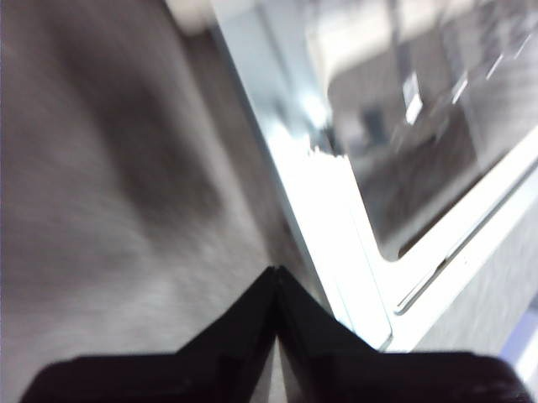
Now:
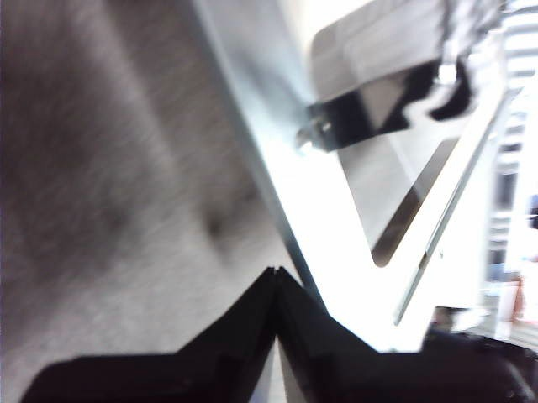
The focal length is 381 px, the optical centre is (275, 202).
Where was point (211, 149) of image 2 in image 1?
hidden
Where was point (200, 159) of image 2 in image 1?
hidden
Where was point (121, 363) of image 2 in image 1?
on the gripper
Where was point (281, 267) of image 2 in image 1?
on the gripper
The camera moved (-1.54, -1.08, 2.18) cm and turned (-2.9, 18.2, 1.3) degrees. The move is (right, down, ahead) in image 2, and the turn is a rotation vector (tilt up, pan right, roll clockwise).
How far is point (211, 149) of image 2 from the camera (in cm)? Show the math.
Same point in image 1: hidden, so can't triangulate
Estimated depth: about 15.4 cm
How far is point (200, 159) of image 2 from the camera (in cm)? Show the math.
Same point in image 1: hidden, so can't triangulate
Estimated depth: about 15.0 cm
